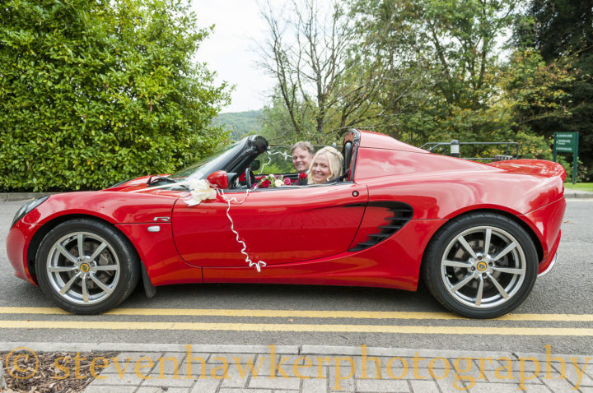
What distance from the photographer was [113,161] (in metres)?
8.28

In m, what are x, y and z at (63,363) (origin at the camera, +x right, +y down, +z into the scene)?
(-1.24, 0.89, 2.05)

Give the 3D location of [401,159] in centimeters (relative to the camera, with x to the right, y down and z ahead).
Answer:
(74, -27, 272)

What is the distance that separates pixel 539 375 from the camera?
1.91 meters

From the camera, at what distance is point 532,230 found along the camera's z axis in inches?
100

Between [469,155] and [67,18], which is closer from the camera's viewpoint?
[67,18]

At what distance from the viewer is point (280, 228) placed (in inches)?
101

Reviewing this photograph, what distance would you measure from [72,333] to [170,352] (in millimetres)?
784

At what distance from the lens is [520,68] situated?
17078 mm

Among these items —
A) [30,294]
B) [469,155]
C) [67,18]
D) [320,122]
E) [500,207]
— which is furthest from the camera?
[469,155]

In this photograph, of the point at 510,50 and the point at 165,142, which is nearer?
the point at 165,142

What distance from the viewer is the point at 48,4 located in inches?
306

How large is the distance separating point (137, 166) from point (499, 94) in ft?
52.9

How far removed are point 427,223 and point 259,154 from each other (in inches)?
57.4

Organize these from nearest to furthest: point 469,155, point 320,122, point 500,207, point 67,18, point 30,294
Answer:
point 500,207 → point 30,294 → point 67,18 → point 320,122 → point 469,155

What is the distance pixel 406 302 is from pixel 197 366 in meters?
1.62

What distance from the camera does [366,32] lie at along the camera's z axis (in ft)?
40.0

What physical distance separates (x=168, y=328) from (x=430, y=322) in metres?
1.72

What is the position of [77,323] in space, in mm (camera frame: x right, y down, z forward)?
(-1474, 855, 2584)

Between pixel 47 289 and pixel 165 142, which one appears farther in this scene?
pixel 165 142

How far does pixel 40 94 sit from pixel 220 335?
8.04 meters

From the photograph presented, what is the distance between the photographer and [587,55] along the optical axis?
2034 cm

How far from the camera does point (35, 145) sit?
26.8ft
